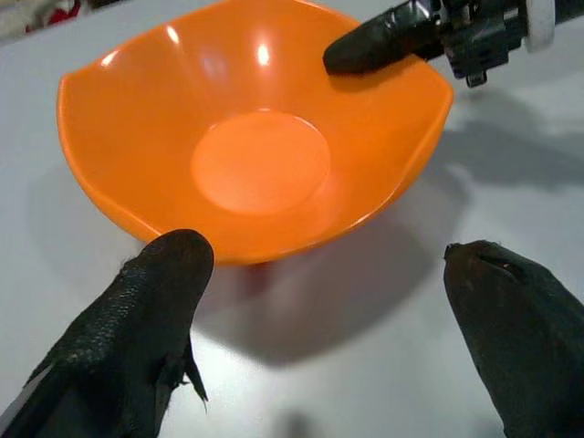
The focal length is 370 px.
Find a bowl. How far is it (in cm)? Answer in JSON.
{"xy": [256, 137], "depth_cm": 25.3}
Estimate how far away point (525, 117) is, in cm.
25.3
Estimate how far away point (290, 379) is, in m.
0.169
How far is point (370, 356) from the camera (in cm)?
17.1
